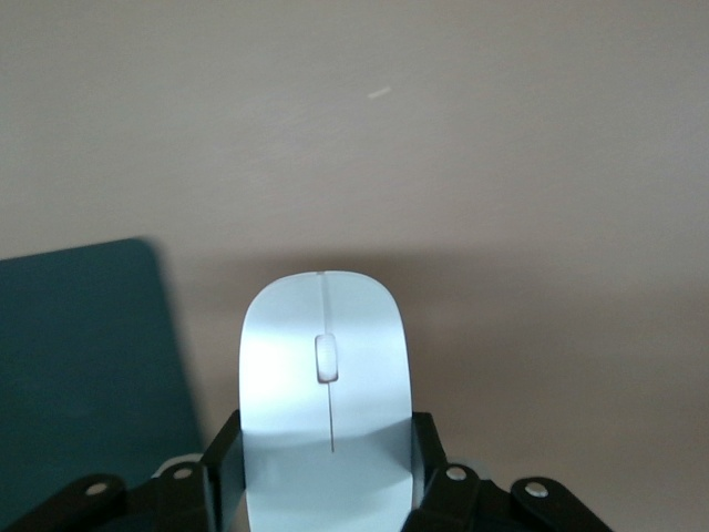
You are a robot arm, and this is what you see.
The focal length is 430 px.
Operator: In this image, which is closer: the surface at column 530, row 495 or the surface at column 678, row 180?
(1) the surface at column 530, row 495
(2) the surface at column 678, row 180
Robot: 1
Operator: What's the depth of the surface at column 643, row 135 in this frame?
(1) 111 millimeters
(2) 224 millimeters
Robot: 2
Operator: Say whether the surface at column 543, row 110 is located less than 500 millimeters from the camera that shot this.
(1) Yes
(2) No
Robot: 1
